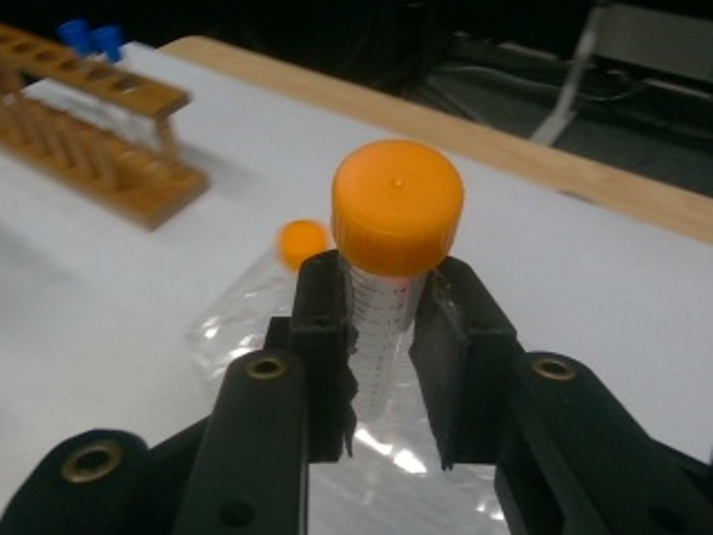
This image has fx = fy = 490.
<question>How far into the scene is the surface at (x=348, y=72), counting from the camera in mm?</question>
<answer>1599 mm</answer>
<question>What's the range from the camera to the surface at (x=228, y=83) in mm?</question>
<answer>530 mm</answer>
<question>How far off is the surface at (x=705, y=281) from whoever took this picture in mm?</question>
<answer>347 mm</answer>
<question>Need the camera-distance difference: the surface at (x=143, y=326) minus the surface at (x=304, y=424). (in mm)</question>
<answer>240 mm</answer>
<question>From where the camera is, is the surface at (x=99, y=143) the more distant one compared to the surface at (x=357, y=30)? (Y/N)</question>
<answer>N</answer>
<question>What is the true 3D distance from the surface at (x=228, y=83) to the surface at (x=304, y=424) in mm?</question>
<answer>537 mm</answer>
